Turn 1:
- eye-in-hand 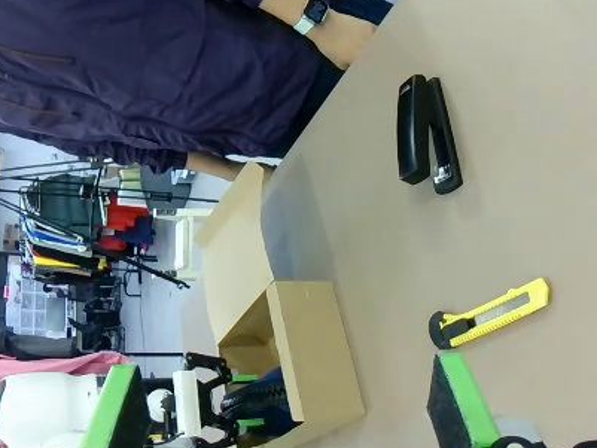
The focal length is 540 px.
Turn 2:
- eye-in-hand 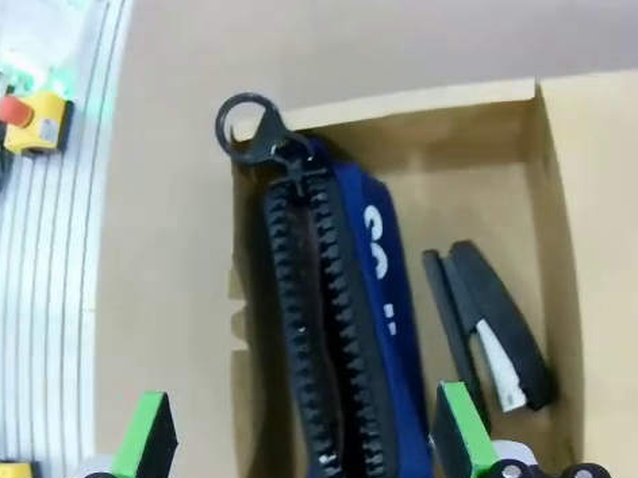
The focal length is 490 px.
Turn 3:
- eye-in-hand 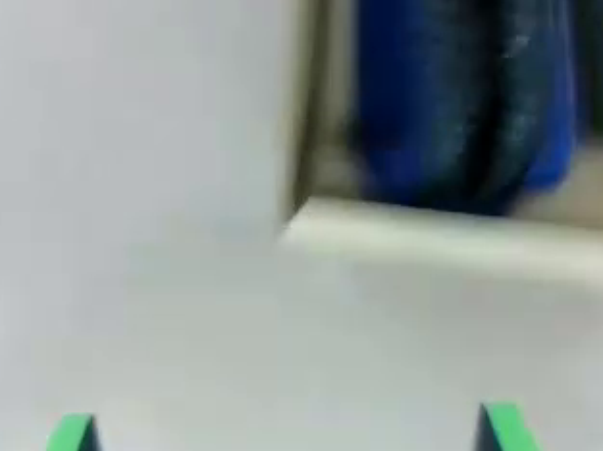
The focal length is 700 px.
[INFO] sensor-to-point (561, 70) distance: 22.0 cm
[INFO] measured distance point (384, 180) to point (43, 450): 28.1 cm
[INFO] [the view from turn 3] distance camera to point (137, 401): 38.0 cm
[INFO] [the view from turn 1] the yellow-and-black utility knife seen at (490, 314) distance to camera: 45.2 cm
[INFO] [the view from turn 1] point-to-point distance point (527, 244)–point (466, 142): 12.3 cm
